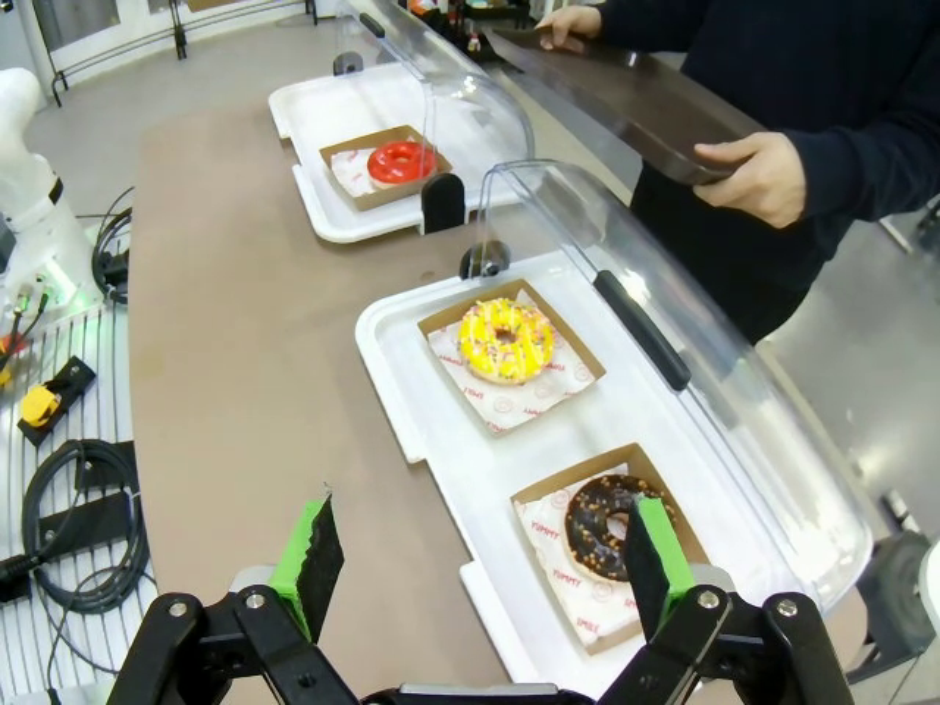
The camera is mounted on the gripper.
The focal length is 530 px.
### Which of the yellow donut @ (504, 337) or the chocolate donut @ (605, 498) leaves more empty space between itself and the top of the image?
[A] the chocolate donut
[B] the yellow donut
[A]

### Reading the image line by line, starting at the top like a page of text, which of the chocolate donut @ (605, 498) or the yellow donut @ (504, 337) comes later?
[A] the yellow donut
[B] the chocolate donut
[B]

